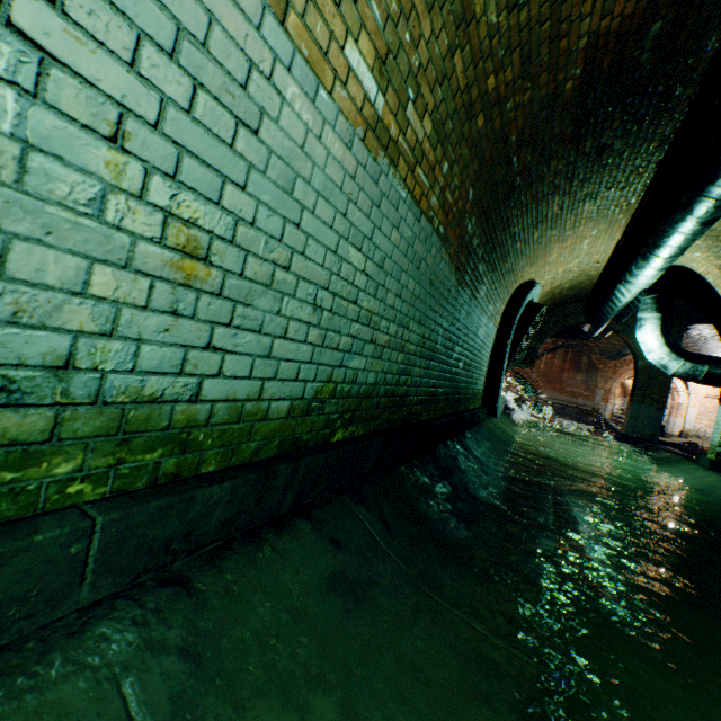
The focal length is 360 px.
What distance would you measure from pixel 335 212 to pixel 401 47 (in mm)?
948

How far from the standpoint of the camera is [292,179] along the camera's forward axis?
1410mm

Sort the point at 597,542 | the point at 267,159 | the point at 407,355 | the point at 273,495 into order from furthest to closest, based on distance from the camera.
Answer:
the point at 597,542 → the point at 407,355 → the point at 273,495 → the point at 267,159

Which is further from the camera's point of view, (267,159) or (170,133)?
(267,159)

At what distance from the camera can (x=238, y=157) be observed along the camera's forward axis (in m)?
1.18

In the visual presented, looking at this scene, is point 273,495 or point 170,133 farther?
point 273,495

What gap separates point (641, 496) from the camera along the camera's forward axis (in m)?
5.90

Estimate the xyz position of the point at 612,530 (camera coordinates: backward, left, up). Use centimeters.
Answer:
(-392, -274, -184)

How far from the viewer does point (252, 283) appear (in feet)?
4.43

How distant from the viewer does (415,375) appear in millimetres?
3330

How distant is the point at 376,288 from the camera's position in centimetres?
226

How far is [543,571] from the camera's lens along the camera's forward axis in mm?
2377

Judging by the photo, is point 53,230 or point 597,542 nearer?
point 53,230

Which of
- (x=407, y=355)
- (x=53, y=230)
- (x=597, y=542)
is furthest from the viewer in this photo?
(x=597, y=542)

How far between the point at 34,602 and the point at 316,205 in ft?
5.05

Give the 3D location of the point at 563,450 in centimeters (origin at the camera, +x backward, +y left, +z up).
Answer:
(-920, -519, -229)

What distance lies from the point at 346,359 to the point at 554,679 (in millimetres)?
1713

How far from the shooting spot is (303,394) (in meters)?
1.81

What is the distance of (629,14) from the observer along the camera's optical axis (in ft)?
9.83

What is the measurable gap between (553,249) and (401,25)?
6867 millimetres

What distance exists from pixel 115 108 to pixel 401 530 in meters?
2.20

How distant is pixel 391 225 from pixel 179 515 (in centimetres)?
188

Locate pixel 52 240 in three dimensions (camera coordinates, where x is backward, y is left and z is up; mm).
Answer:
(-806, 689, 268)
